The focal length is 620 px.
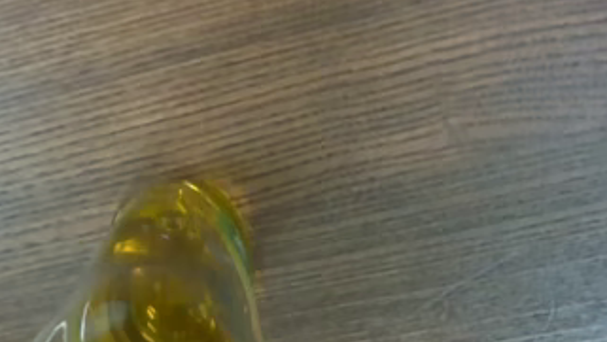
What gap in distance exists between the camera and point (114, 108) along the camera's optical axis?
19.0 centimetres

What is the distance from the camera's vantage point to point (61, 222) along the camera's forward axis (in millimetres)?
192

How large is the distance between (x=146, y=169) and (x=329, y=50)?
0.07 meters

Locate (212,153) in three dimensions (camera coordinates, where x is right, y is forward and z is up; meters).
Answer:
(-0.030, 0.196, 0.005)

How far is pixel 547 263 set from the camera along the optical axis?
21.8cm

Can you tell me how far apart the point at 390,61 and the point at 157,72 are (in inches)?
2.85

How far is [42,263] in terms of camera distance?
193 mm

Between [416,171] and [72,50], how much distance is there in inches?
4.56

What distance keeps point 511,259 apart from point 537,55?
0.07 meters

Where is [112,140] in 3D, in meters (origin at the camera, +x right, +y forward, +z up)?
(-0.061, 0.191, 0.010)

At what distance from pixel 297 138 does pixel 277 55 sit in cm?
2.7

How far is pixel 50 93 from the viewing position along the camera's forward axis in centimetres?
18.6

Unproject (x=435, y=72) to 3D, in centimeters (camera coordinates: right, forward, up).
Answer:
(4.0, 20.3, 3.0)

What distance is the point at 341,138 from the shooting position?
202 mm

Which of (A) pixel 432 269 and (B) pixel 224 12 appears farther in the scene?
(A) pixel 432 269

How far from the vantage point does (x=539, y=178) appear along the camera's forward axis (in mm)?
213

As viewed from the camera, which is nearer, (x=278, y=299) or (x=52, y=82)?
(x=52, y=82)

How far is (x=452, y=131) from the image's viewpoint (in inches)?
8.12

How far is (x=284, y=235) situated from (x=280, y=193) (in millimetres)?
14

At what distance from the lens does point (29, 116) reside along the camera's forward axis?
0.610 feet
